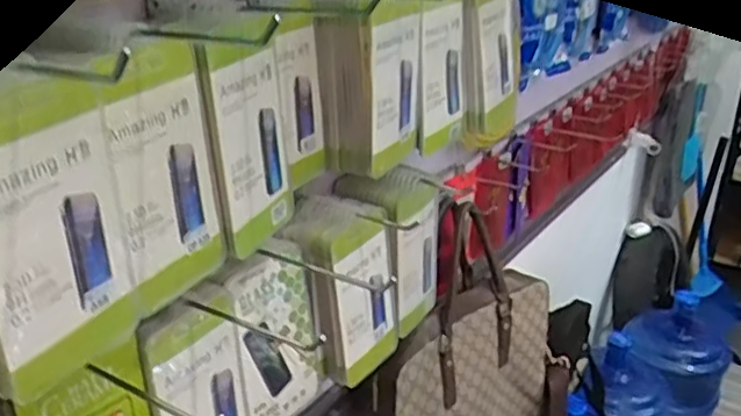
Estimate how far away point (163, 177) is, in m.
0.452
